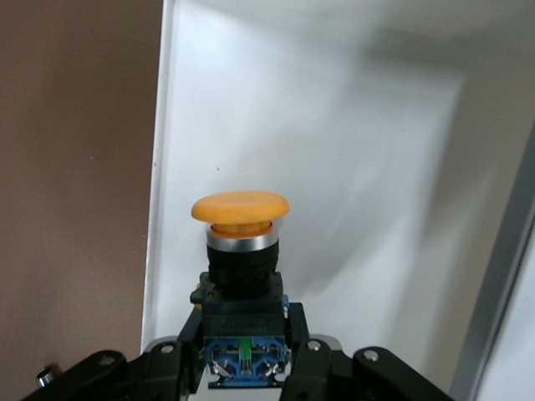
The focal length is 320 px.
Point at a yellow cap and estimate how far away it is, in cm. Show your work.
Pixel: (238, 213)
Edges: (193, 216), (288, 210)
Span in pixels = √((288 - 193)² + (216 - 210)²) = 95 px
Actual span ≈ 3.8 cm
Depth = focal length · actual span / span in pixels = 320 · 3.8 / 95 = 12.8 cm
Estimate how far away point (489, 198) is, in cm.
20.4
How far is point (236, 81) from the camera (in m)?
0.18
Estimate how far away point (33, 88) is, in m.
0.35
